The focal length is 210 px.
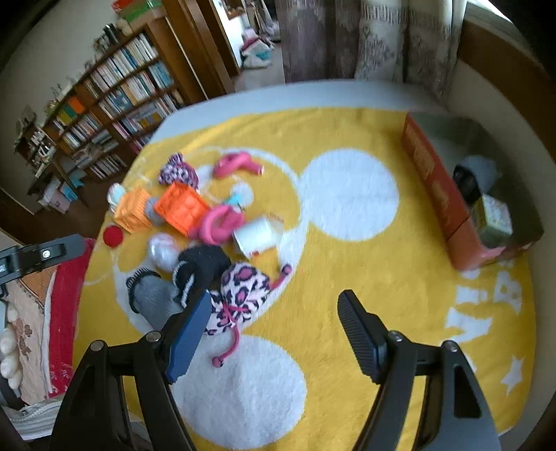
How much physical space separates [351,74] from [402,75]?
5.91 inches

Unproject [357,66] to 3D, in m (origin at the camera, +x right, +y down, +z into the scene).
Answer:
(0.216, -0.439, 0.389)

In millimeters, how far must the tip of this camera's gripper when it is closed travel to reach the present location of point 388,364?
81

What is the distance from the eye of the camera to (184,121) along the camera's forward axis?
482 mm

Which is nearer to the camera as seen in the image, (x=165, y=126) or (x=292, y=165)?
(x=292, y=165)

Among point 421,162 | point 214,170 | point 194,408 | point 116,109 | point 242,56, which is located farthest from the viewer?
point 242,56

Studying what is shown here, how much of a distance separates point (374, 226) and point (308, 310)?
12.4cm

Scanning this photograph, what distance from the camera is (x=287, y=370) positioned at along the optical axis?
0.590 feet

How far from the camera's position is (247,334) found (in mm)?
206

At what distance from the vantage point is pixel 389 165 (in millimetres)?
267

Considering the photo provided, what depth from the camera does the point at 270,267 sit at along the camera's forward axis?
237mm

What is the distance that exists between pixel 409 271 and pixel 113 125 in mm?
2020

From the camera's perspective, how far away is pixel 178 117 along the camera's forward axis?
51.5 cm

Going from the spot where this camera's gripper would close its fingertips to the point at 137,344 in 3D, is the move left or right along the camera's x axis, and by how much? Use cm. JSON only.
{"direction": "left", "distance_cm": 5.5}

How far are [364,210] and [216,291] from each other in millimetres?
194

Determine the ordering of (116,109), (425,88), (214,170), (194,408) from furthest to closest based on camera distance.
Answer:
(116,109), (425,88), (214,170), (194,408)

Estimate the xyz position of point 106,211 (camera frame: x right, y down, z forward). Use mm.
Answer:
(-1545, -233, 1516)

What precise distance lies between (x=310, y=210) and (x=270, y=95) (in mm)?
370

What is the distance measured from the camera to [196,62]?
1.026 meters

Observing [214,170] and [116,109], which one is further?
[116,109]

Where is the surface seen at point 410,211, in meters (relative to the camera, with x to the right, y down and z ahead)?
(0.172, -0.031, 0.228)

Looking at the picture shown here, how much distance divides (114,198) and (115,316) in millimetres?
200

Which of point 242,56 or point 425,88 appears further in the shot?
point 242,56

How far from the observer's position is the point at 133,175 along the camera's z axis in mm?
410

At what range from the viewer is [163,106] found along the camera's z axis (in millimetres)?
1190

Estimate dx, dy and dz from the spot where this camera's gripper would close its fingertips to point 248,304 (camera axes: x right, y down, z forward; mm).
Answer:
(-25, 28, 65)

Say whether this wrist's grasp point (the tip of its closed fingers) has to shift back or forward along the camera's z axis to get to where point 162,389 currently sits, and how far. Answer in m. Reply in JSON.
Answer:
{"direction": "back", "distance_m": 0.083}
